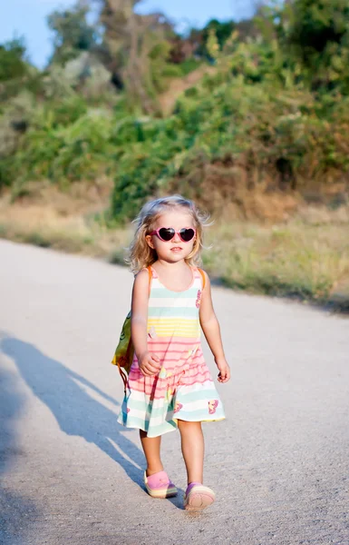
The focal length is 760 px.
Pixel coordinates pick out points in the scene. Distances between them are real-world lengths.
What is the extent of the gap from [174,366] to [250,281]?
6.46 meters

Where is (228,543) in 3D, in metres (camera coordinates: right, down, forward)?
(0.21, 1.05, 2.95)

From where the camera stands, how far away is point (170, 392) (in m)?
3.41

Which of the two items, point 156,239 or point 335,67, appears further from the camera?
point 335,67

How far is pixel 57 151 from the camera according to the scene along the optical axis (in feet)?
89.8

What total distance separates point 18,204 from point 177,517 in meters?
26.2

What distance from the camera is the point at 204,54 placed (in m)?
37.5

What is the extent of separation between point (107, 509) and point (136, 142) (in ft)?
67.3

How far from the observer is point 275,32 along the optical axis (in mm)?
17312

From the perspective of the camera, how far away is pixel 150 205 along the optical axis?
11.7 ft

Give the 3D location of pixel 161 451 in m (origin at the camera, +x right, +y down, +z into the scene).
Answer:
(-0.07, 0.99, 4.22)

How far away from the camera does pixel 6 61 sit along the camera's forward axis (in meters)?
35.5

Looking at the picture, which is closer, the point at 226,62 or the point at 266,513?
the point at 266,513

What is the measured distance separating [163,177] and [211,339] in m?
13.6

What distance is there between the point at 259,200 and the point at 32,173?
14.7 meters

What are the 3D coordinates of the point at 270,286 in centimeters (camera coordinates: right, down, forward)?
(121, 18, 955)

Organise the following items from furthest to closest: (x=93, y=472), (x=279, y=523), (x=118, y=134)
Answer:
1. (x=118, y=134)
2. (x=93, y=472)
3. (x=279, y=523)

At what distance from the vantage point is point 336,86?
1503cm

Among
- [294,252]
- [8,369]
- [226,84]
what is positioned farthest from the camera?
[226,84]

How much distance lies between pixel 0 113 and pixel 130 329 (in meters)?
32.4

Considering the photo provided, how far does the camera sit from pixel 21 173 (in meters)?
29.5

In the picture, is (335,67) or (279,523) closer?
(279,523)

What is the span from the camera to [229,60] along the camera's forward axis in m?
17.8
